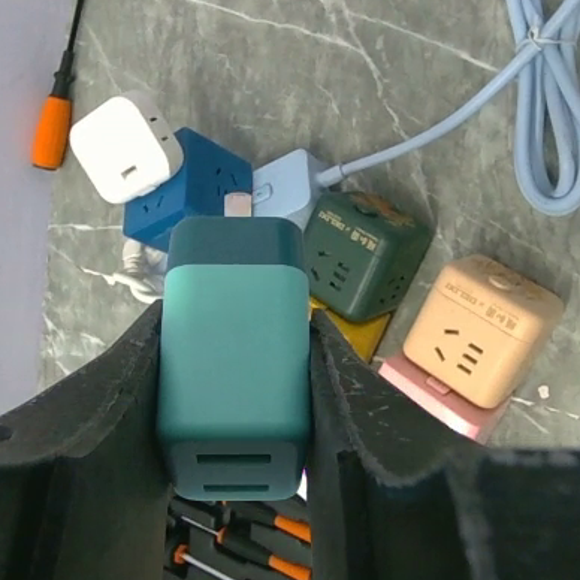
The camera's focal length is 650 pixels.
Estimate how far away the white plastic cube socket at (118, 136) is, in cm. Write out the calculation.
Real size ≈ 5.7 cm
Opposite edges: (100, 107), (153, 189)
Size in the image = √((153 − 100)² + (189 − 107)²) = 98 px
Depth = focal length × real size ÷ size in the image = 650 × 5.7 ÷ 98 = 37.8 cm
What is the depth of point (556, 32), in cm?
32.1
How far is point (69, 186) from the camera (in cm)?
58.6
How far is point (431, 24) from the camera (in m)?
0.389
